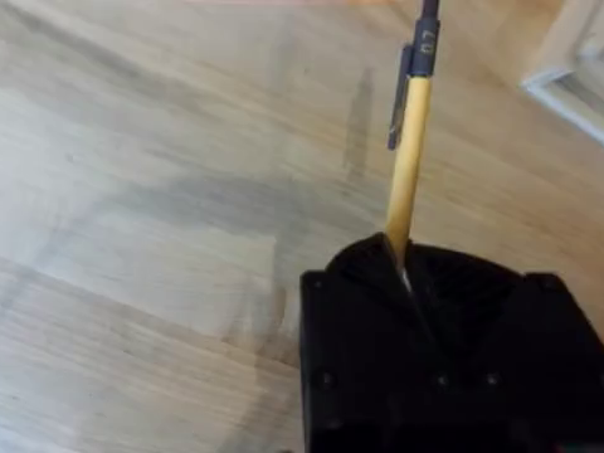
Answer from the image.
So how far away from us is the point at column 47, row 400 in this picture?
27.4 cm, roughly.
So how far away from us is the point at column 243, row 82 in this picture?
30.0 cm, roughly.
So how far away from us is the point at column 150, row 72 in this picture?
29.1 cm, roughly.
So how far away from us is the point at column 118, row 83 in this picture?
28.8 cm, roughly.
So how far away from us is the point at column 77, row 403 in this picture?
27.6 cm, roughly.
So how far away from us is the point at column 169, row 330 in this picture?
28.7 cm, roughly.
